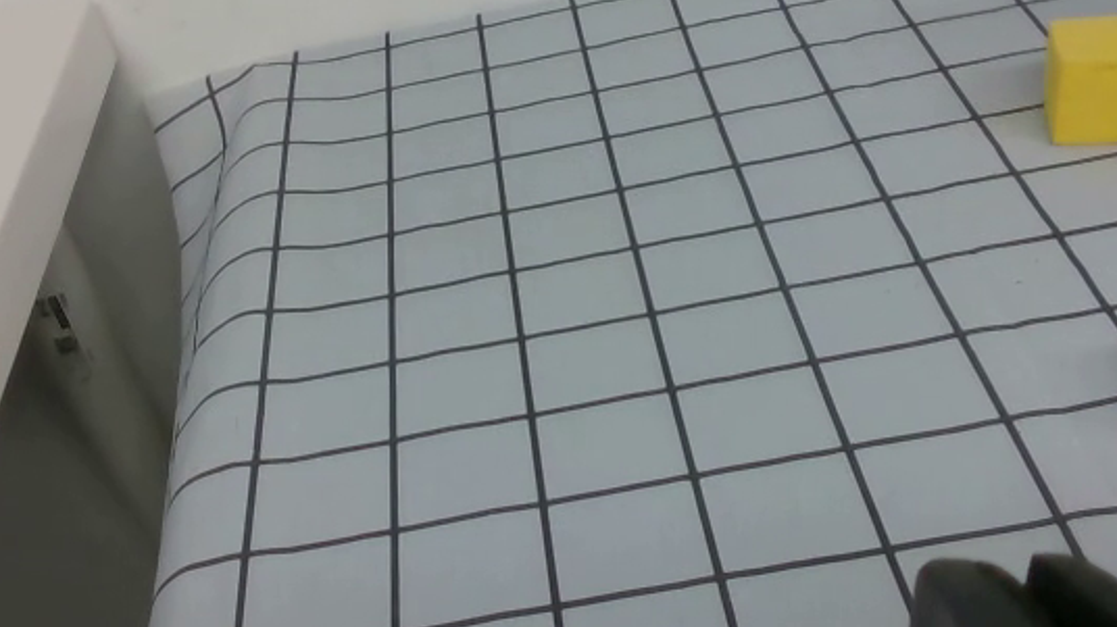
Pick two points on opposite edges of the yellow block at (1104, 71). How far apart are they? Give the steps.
Real span ≈ 5.1 cm
Endpoints: (1104, 15), (1104, 144)
Span in pixels = 144 − 15 = 129 px
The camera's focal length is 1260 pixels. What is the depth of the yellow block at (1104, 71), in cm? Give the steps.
Distance from the camera = focal length × real span ÷ span in pixels = 1260 × 5.1 ÷ 129 = 49.8 cm
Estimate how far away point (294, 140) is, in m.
0.622
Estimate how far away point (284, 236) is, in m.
0.558
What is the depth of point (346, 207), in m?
0.569
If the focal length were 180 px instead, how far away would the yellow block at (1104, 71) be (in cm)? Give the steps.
Distance from the camera = focal length × real span ÷ span in pixels = 180 × 5.1 ÷ 129 = 7.1 cm
